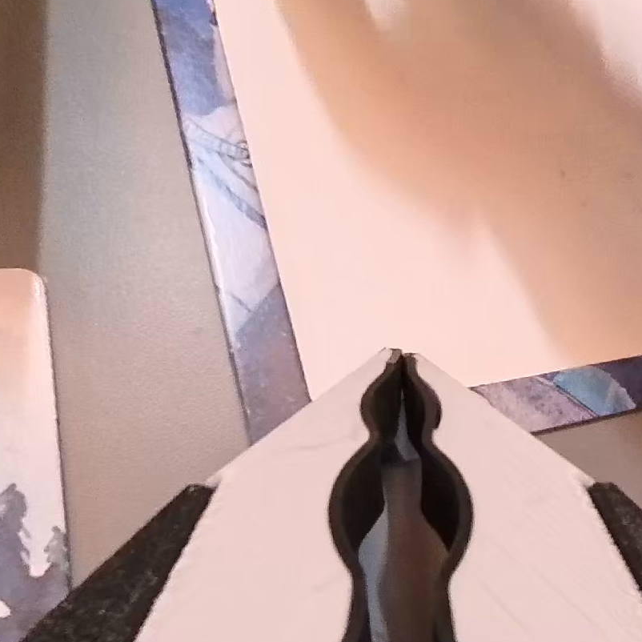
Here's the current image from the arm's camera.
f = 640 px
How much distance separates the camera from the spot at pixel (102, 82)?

about 17.0 cm

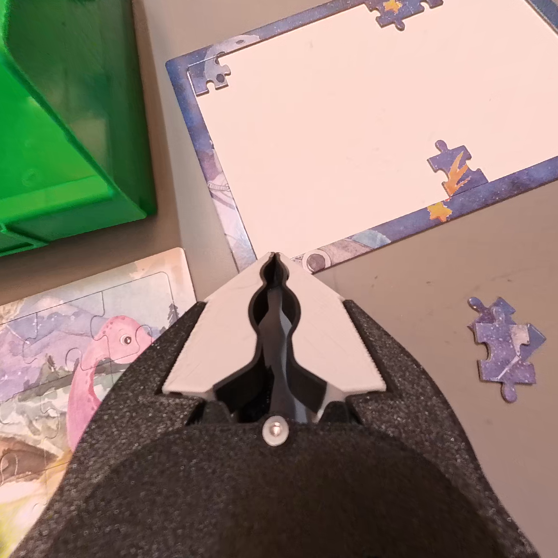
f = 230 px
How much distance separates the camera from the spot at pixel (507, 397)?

about 12.6 cm

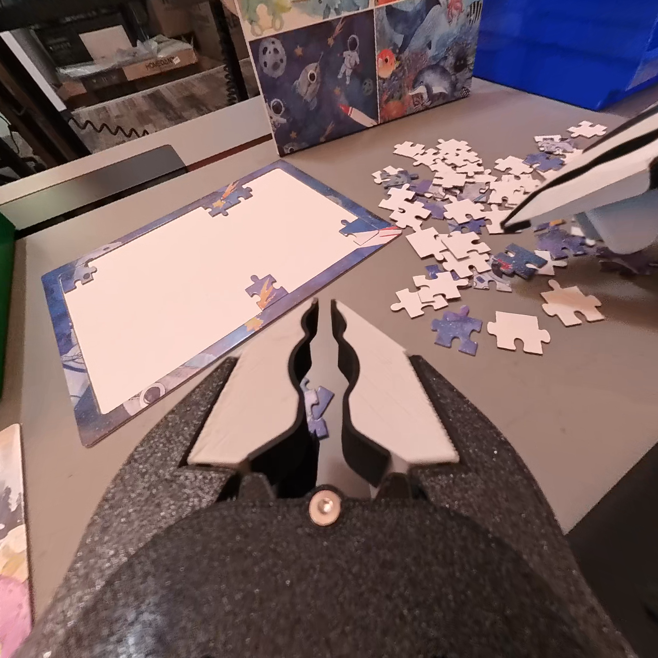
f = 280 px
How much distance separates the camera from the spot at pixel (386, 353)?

about 9.7 cm

